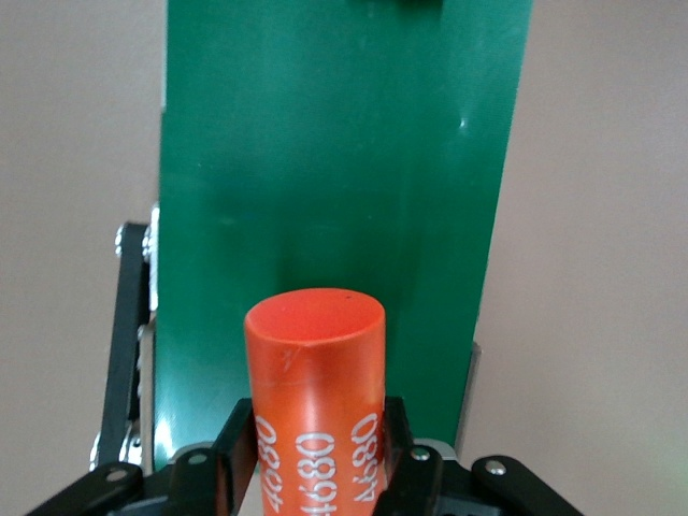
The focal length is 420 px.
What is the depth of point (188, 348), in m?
0.188
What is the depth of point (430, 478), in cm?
10.3
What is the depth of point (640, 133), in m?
0.270
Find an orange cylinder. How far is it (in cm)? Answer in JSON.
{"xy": [314, 339], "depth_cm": 11.8}
